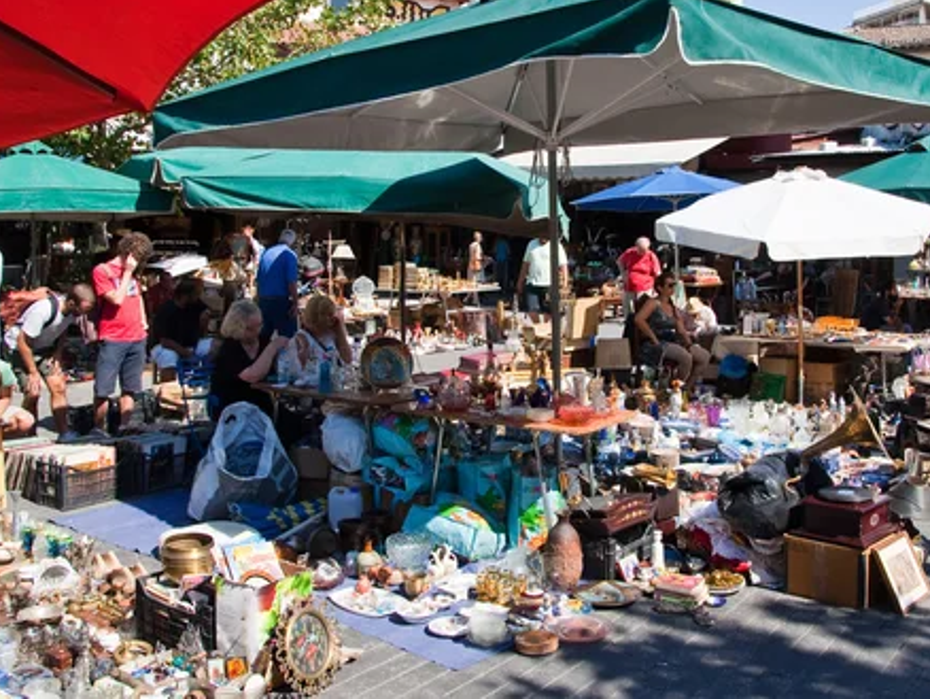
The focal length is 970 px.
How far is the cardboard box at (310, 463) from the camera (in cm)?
621.9
